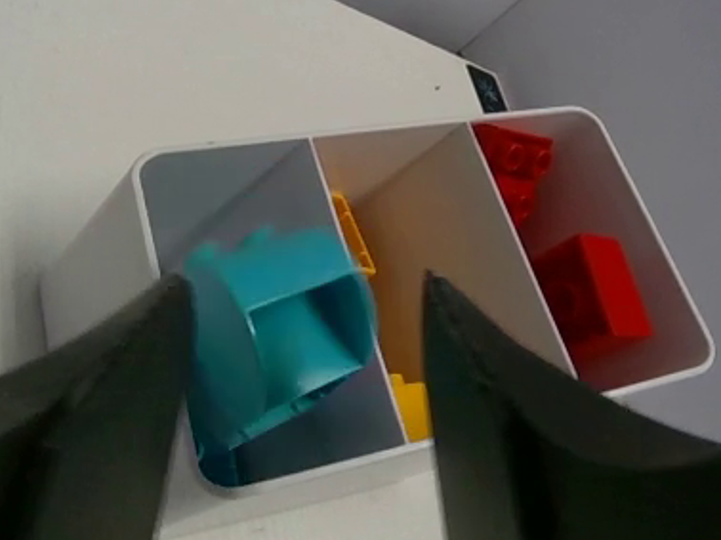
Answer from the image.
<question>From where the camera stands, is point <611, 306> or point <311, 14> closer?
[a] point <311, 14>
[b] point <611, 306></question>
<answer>b</answer>
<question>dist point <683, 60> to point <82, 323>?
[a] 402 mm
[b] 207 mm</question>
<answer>a</answer>
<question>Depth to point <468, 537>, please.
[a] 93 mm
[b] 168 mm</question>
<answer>a</answer>
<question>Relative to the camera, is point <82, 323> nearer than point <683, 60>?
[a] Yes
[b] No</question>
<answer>a</answer>
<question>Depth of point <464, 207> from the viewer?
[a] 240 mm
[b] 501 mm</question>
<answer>a</answer>
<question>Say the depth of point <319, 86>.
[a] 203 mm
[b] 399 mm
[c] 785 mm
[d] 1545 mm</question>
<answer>b</answer>
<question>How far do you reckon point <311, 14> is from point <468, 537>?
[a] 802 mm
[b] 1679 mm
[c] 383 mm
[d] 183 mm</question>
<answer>c</answer>
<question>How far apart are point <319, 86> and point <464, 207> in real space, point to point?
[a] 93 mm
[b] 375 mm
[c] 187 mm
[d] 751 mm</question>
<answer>c</answer>
